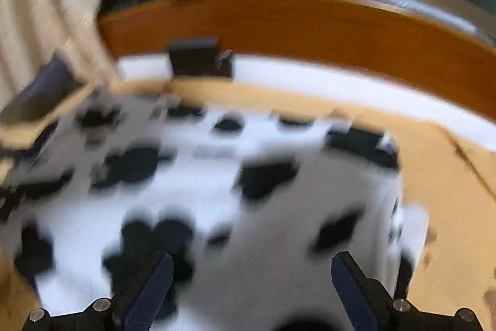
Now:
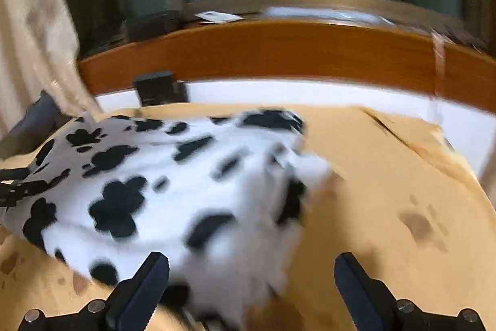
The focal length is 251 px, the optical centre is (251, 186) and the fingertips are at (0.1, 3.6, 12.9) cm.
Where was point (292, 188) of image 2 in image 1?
[401, 258]
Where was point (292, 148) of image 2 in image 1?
[401, 197]
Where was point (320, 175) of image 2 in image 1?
[422, 236]
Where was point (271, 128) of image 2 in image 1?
[373, 163]
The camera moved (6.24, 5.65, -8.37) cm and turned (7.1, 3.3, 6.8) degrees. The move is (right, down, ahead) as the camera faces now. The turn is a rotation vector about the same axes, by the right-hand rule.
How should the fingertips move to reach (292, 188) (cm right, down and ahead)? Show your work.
Match in image 1: (401, 258)
Lens distortion: too large to triangulate
Depth by eye ~ 22.5 cm
Right of the camera = (x - centre x) * depth / focal length = (292 - 251) * 22.5 / 251 = 3.7 cm
Down from the camera = (y - centre y) * depth / focal length = (188 - 186) * 22.5 / 251 = 0.2 cm
From the fingertips = (right, down, depth) - fingertips = (3.7, 0.2, 22.5) - (0.1, 3.6, 12.9) = (3.6, -3.4, 9.6) cm
Would the fingertips close on that exact spot? no
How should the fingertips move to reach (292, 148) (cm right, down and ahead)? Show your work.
Match in image 1: (401, 197)
Lens distortion: too large to triangulate
Depth by eye ~ 26.4 cm
Right of the camera = (x - centre x) * depth / focal length = (292 - 251) * 26.4 / 251 = 4.3 cm
Down from the camera = (y - centre y) * depth / focal length = (148 - 186) * 26.4 / 251 = -4.0 cm
From the fingertips = (right, down, depth) - fingertips = (4.3, -4.0, 26.4) - (0.1, 3.6, 12.9) = (4.2, -7.6, 13.5) cm
Would the fingertips close on that exact spot? no
